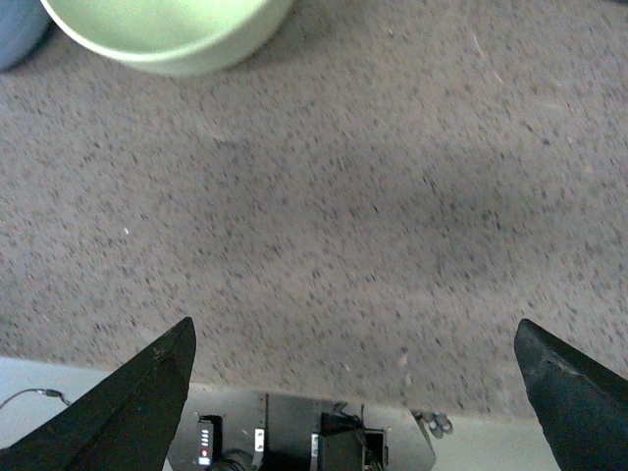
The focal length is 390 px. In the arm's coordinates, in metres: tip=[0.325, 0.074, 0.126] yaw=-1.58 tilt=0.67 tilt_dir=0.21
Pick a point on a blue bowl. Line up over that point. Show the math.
Blue bowl: at (25, 20)
Where the gripper would land: (362, 309)
Offset right in the picture ~ -0.183 m
Offset up in the picture ~ 0.155 m
Picture right, in the arm's axes = (cos(yaw), sin(yaw)) = (cos(-1.58), sin(-1.58)) = (-0.009, -1.000)
Picture up, in the arm's axes = (-sin(yaw), cos(yaw)) = (1.000, -0.009)
Move = offset right * picture right + offset up * picture up = -0.183 * (-0.009, -1.000) + 0.155 * (1.000, -0.009) = (0.157, 0.182) m
New position = tip + move = (0.325, 0.074) + (0.157, 0.182) = (0.482, 0.256) m
Length of the move = sqrt(0.157**2 + 0.182**2) = 0.240 m
Already lined up (within 0.02 m)? 0.240 >= 0.02, so no
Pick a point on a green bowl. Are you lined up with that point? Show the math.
Green bowl: at (160, 36)
Where the gripper would land: (362, 309)
Offset right in the picture ~ -0.116 m
Offset up in the picture ~ 0.155 m
Picture right, in the arm's axes = (cos(yaw), sin(yaw)) = (cos(-1.58), sin(-1.58)) = (-0.009, -1.000)
Picture up, in the arm's axes = (-sin(yaw), cos(yaw)) = (1.000, -0.009)
Move = offset right * picture right + offset up * picture up = -0.116 * (-0.009, -1.000) + 0.155 * (1.000, -0.009) = (0.156, 0.115) m
New position = tip + move = (0.325, 0.074) + (0.156, 0.115) = (0.481, 0.189) m
Length of the move = sqrt(0.156**2 + 0.115**2) = 0.194 m
Lined up (within 0.02 m)? 0.194 >= 0.02, so no
